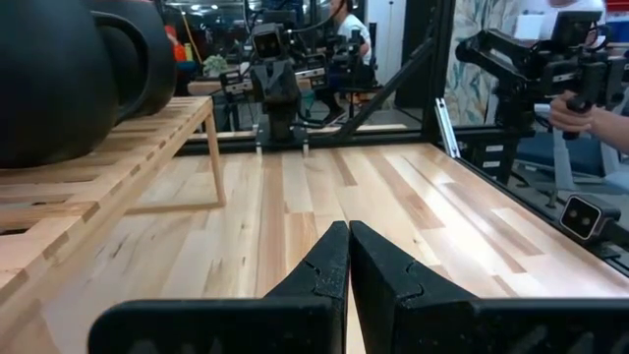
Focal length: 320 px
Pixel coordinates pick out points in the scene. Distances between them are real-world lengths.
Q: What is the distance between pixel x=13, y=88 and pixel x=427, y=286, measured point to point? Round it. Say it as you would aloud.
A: Nine inches
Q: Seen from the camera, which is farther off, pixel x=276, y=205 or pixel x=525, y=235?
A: Pixel x=276, y=205
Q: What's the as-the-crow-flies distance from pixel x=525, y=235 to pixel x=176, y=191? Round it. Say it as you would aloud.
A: Twenty-two inches
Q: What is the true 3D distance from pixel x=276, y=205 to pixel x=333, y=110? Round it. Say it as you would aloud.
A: One hundred twenty inches
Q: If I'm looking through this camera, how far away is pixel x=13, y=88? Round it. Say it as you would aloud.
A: Seven inches
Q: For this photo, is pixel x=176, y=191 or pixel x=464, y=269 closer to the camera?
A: Pixel x=464, y=269
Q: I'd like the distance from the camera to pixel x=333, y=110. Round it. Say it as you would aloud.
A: One hundred thirty-seven inches
